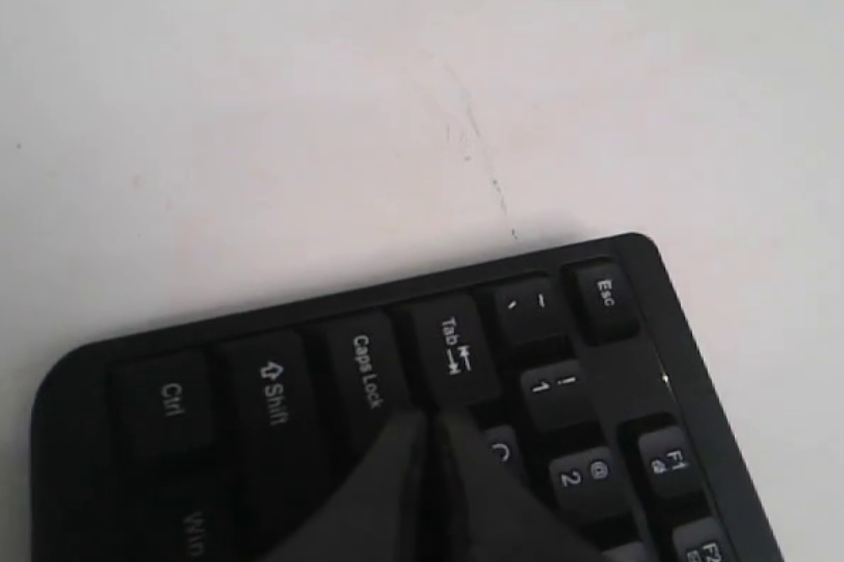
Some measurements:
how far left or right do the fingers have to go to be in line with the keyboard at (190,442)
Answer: 4.4 cm to the left
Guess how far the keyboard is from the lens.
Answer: 13.2 cm
